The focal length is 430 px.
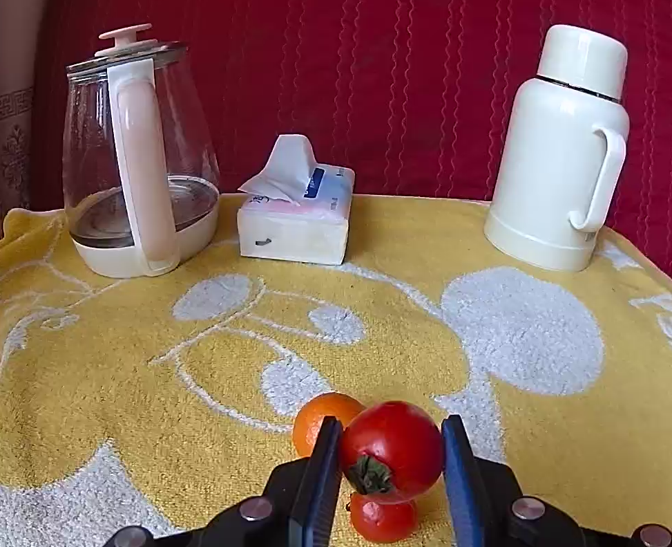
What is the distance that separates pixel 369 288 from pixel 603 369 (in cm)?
19.0

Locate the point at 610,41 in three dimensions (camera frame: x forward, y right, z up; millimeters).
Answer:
(295, 245, 229)

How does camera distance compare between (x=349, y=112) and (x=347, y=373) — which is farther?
(x=349, y=112)

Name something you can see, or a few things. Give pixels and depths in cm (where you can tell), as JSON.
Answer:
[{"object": "red tomato-like fruit", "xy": [391, 450], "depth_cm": 10.3}, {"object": "cream thermos jug", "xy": [561, 154], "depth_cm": 33.8}, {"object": "small red tomato", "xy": [382, 520], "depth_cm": 15.2}, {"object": "small orange mandarin", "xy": [319, 411]}, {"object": "glass kettle", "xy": [140, 160]}, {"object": "tissue pack", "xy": [296, 216], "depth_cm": 34.7}]

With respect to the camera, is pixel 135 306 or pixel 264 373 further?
pixel 135 306

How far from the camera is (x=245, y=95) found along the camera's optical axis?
72.7cm

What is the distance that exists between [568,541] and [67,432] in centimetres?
24.2

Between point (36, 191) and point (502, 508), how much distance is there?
1.011m

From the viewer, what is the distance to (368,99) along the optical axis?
29.16 inches

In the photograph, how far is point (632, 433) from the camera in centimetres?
20.5

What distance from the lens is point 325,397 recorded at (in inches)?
7.51

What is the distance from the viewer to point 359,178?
77.7 centimetres

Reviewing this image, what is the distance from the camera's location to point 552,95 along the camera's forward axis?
1.088ft

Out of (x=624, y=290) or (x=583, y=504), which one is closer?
(x=583, y=504)

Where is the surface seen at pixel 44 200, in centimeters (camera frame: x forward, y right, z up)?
(76.9, -64.7, 17.7)

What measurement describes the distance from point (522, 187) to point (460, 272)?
10.9 cm

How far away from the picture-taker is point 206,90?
718 millimetres

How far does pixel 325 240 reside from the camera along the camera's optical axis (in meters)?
0.355
